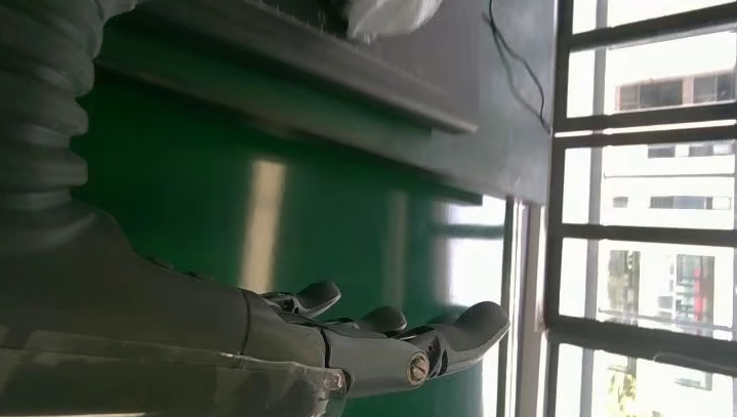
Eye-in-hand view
**How far off is the point at x=222, y=3 from the point at x=196, y=123 in millimetres?**
90mm

**Who's closer to the camera, the point at x=318, y=54 or the point at x=222, y=3?**
the point at x=222, y=3

**How far is the point at x=338, y=64 from where the picture was taken in millimetres?**
250mm

**Using depth, how far is the point at x=395, y=1 from the point at x=217, y=7 in millimetres?**
83mm

**From where the camera stands, is the point at x=196, y=123 or the point at x=217, y=7 closer?**
the point at x=217, y=7

**For this image, determine the depth of the point at x=364, y=6. (Unit: millimetres)**
213mm

**Could you estimate how far the point at x=395, y=1 is from the camera in millimetres?**
216mm

